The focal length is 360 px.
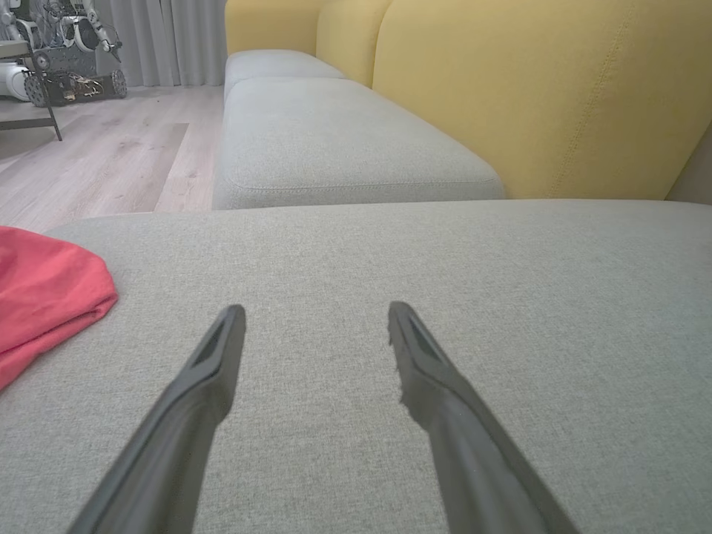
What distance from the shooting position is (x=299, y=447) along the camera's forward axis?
0.20 m

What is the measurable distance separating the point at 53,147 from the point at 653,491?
234.9cm

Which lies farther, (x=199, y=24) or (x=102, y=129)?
(x=199, y=24)

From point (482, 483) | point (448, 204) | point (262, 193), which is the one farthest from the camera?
point (262, 193)

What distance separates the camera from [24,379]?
21.6 cm

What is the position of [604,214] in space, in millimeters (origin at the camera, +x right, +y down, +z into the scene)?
(329, -69, 514)

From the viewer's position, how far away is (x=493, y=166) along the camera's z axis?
2.749 feet

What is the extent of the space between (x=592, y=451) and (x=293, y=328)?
0.21 metres

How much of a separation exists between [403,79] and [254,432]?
1.31m

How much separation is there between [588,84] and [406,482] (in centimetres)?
69.9

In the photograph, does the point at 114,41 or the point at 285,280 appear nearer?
the point at 285,280

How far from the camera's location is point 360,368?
25.1 cm

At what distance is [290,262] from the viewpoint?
0.35 meters

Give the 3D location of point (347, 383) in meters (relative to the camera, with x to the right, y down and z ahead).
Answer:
(-0.006, 0.078, 0.240)

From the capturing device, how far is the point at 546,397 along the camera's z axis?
0.25 meters

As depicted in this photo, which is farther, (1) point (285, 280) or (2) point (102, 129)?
(2) point (102, 129)

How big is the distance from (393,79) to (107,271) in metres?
1.31

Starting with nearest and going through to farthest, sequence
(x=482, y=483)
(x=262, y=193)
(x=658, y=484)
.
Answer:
(x=482, y=483), (x=658, y=484), (x=262, y=193)

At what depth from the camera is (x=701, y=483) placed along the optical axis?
0.712 feet

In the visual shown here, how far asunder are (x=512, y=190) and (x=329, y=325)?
65.0 centimetres

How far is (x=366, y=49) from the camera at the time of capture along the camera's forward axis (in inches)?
62.29

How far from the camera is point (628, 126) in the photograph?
2.161ft

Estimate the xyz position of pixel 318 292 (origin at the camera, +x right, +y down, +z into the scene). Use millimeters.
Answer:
(-33, 22, 311)
